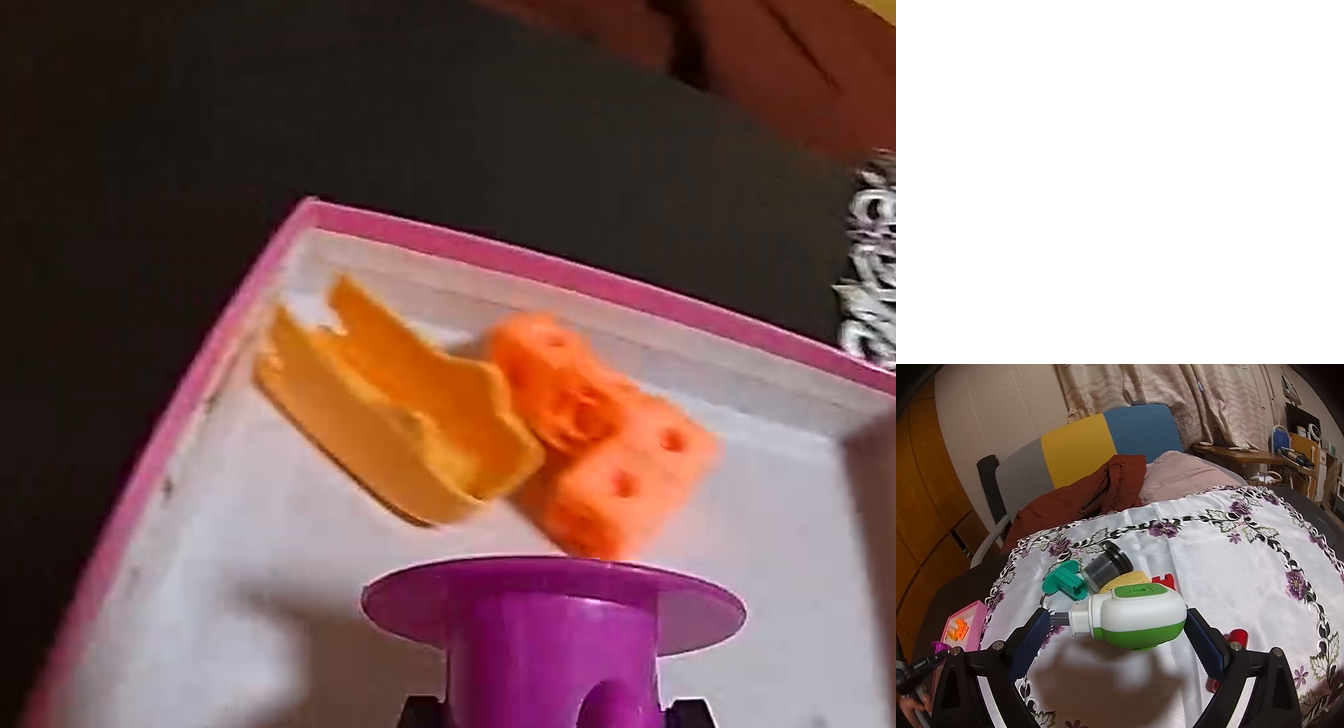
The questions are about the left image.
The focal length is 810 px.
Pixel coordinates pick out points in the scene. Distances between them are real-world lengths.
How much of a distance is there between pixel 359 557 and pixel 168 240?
119 millimetres

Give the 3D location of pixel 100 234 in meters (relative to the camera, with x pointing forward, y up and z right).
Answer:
(0.226, 0.042, -0.105)

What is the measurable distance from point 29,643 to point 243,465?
0.06 m

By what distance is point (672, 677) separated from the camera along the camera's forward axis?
0.521 feet

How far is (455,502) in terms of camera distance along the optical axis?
168mm

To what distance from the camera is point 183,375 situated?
195mm

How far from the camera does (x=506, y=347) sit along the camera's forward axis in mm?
196

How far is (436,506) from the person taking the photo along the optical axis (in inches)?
6.72

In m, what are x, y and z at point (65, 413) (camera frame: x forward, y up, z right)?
(0.180, -0.009, -0.093)

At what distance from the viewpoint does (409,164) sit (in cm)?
28.0

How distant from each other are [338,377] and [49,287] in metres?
0.10

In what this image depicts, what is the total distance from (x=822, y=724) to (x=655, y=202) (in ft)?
0.67

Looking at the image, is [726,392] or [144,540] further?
[726,392]

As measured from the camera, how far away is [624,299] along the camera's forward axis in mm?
212

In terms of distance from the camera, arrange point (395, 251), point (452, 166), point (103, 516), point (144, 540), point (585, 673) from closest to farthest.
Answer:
1. point (585, 673)
2. point (144, 540)
3. point (103, 516)
4. point (395, 251)
5. point (452, 166)

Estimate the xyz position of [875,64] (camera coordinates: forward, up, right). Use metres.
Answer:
(0.631, 0.294, 0.376)

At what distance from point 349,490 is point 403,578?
0.256ft

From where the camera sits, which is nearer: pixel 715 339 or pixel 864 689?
pixel 864 689

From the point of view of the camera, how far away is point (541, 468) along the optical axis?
0.19m

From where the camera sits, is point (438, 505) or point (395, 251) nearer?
point (438, 505)

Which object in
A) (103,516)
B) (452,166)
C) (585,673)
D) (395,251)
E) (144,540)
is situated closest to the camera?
(585,673)

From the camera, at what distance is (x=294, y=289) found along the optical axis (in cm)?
20.7

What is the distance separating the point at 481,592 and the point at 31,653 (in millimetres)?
99
